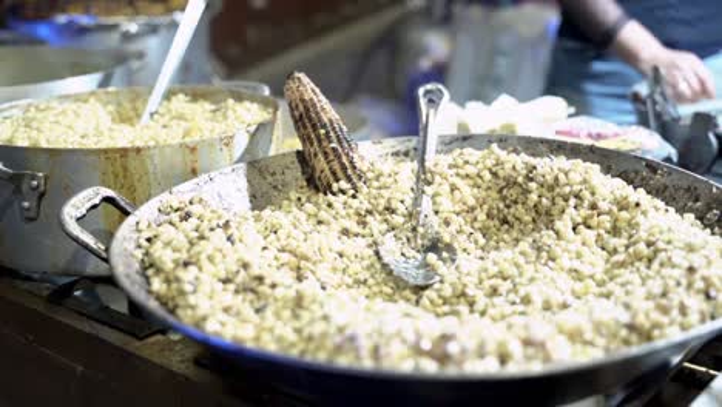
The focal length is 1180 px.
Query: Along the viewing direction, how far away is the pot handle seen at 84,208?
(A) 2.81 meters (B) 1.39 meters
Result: B
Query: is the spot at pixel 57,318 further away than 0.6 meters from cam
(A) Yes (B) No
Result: A
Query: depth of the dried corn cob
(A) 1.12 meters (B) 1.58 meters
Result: B
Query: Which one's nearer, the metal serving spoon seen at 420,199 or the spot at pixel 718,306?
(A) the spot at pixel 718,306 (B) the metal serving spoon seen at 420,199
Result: A
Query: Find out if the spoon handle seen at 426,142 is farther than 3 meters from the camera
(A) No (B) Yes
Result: A
